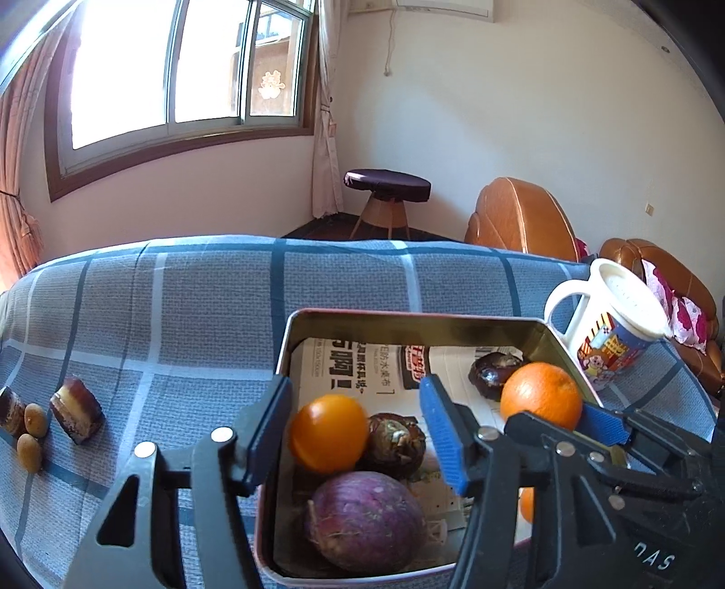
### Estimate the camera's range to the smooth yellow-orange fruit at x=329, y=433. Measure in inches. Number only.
4.4

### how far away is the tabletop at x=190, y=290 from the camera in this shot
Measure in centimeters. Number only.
19.1

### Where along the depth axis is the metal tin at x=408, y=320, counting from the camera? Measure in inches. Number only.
7.2

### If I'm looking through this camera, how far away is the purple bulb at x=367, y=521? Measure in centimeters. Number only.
7.6

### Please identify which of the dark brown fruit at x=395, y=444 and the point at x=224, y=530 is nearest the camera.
point at x=224, y=530

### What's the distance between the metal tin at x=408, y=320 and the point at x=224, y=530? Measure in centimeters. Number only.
16.2

